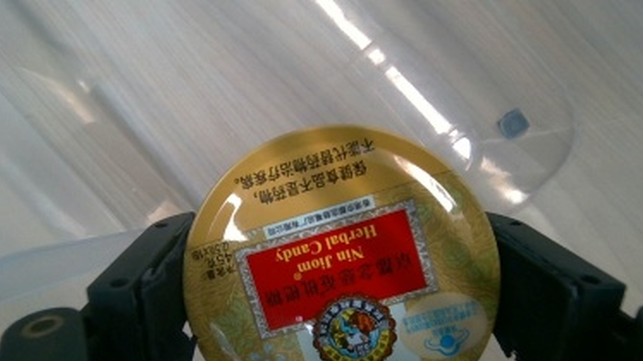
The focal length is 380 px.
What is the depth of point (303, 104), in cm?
15.6
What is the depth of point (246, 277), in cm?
7.6
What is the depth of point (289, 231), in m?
0.075
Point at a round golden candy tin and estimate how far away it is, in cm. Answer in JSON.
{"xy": [342, 256], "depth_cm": 7.5}
